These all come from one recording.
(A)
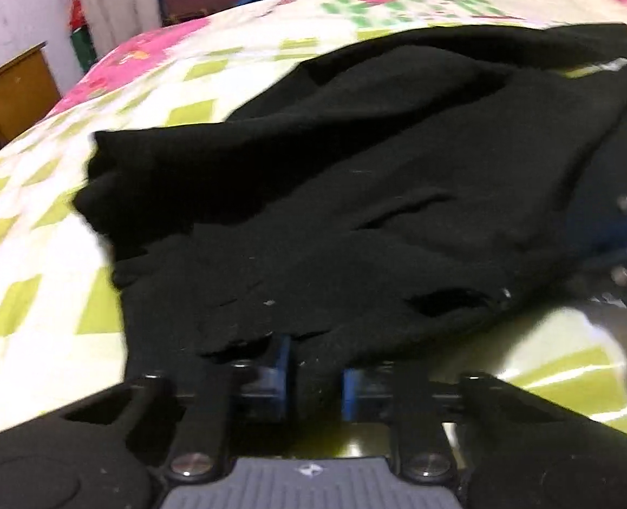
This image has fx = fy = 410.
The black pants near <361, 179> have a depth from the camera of 23 centimeters.
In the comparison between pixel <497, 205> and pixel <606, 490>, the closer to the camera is pixel <606, 490>.
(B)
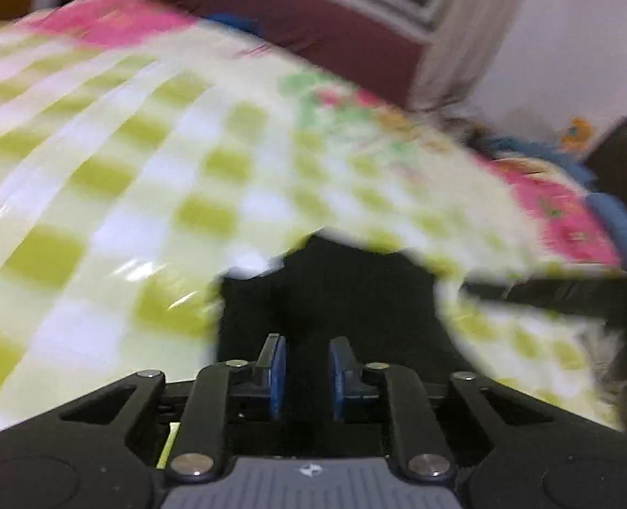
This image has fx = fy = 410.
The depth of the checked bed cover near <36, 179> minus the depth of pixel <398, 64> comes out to -173 centimeters.
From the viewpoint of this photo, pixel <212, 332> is 27 centimeters away.
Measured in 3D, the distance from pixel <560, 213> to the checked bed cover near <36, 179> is 122 centimeters.
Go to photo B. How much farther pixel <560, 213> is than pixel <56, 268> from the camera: 78 centimeters.
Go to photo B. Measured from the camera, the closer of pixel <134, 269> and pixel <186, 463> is pixel <186, 463>.
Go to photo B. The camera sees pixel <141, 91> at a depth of 47 centimeters.
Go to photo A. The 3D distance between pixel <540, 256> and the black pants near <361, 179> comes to 11 centimeters.
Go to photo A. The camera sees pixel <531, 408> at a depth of 8 centimeters.
